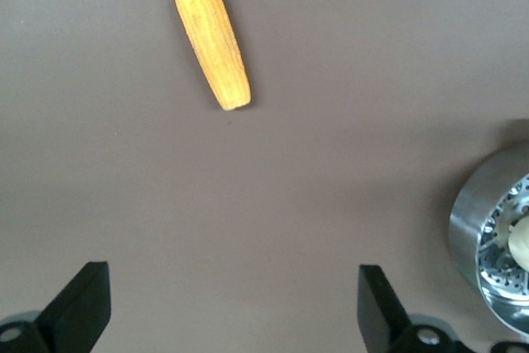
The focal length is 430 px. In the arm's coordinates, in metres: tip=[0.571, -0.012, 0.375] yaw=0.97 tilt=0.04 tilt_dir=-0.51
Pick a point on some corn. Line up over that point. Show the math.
Corn: at (213, 42)
Where the gripper would land: (253, 121)
Gap right in the picture: about -0.041 m
Gap up in the picture: about 0.098 m
Picture right, in the arm's axes = (cos(yaw), sin(yaw)) = (cos(0.97), sin(0.97)) = (0.565, 0.825)
Picture up, in the arm's axes = (-sin(yaw), cos(yaw)) = (-0.825, 0.565)
Move = gap right * picture right + gap up * picture up = -0.041 * (0.565, 0.825) + 0.098 * (-0.825, 0.565) = (-0.104, 0.022) m
New position = tip + move = (0.571, -0.012) + (-0.104, 0.022) = (0.467, 0.010) m
Length of the move = sqrt((-0.104)^2 + 0.022^2) = 0.106 m
Lined up before the move (within 0.02 m)? 0.106 >= 0.02, so no
